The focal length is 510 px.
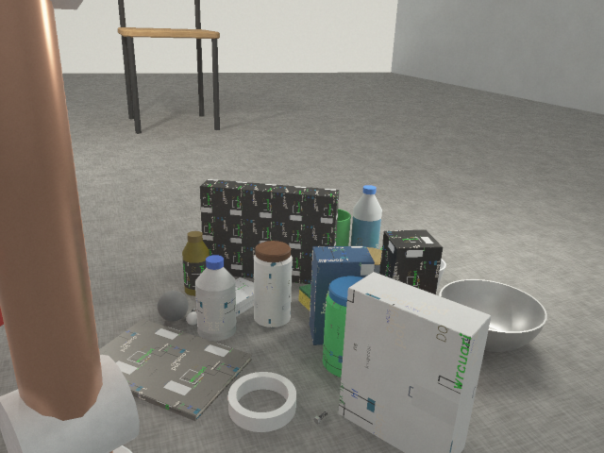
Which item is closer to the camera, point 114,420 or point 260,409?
point 114,420

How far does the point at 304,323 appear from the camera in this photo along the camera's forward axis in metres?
0.95

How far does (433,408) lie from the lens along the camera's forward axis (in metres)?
0.62

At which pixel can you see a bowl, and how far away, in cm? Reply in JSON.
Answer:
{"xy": [503, 310], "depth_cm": 96.8}

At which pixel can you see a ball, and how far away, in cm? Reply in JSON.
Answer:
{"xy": [173, 306], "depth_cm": 91.5}

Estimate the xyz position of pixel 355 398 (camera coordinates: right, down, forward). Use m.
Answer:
(0.074, 0.240, 0.706)

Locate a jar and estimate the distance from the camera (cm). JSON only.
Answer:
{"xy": [272, 284], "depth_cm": 89.4}

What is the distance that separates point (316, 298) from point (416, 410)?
0.882 ft

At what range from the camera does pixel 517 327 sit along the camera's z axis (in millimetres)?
933

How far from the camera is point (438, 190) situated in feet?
5.74

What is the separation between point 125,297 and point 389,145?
1.62 meters

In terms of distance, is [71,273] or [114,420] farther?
[114,420]

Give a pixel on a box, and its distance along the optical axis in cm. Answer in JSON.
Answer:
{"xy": [411, 365], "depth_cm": 62.7}

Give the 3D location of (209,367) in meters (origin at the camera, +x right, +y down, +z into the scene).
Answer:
(-0.148, 0.225, 0.809)

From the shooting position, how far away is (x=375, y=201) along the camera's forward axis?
1.17 m

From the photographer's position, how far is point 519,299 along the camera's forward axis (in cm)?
95.2

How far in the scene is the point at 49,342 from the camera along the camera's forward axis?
456mm

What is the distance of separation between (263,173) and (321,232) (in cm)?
86.7

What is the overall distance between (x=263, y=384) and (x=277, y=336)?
14.3cm

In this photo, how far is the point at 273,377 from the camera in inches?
30.39

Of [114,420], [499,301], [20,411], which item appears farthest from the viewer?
[499,301]
